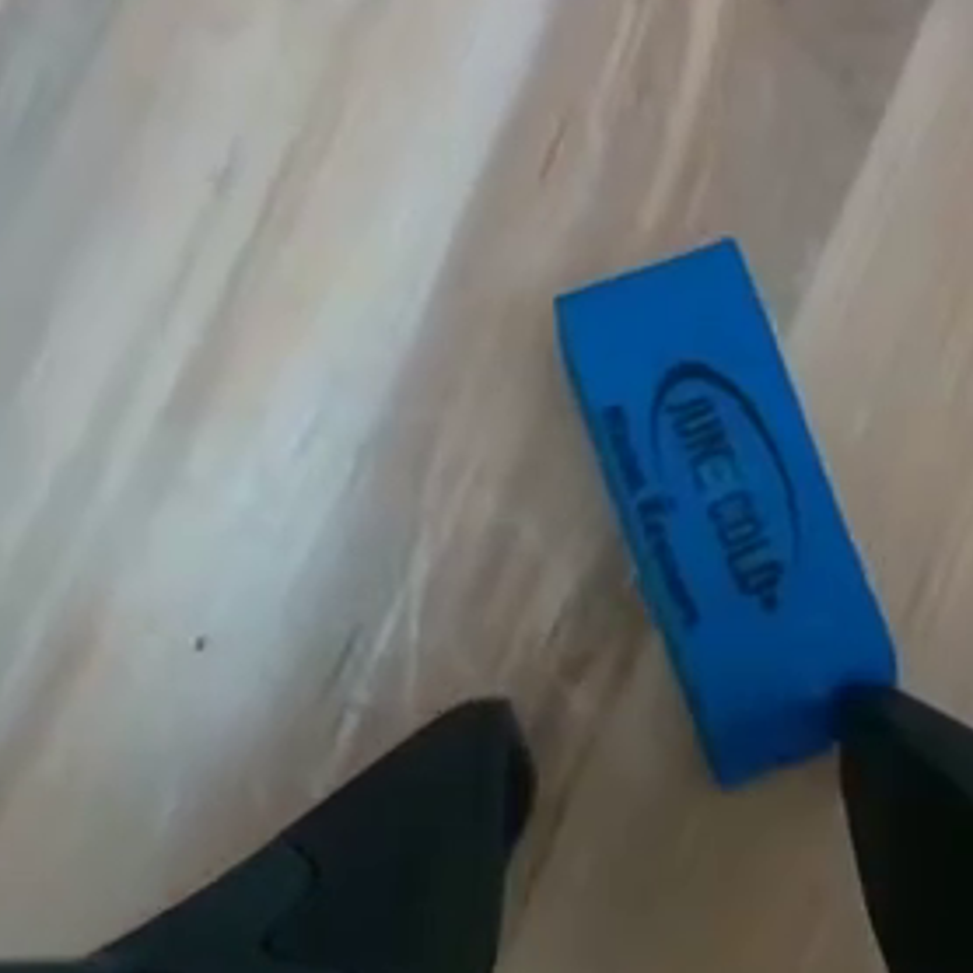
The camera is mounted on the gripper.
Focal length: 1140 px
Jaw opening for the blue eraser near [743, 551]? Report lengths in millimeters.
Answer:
19 mm
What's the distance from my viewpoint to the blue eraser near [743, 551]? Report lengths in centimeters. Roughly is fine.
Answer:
11 cm
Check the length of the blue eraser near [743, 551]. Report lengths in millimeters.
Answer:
48 mm
